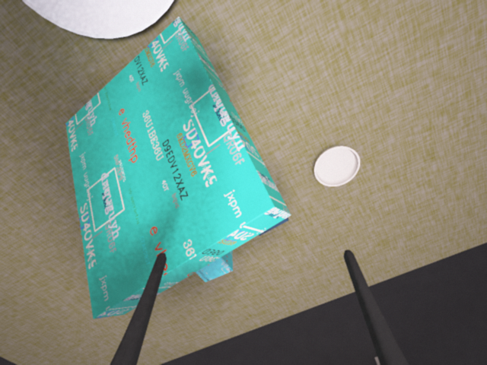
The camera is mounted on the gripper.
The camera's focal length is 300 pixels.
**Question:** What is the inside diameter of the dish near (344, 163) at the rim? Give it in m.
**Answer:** 0.05 metres.

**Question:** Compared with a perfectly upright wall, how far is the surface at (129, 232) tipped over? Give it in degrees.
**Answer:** 33°.

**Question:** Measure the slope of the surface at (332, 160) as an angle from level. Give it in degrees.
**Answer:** 0°.

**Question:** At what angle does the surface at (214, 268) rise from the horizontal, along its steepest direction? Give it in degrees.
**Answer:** 0°.

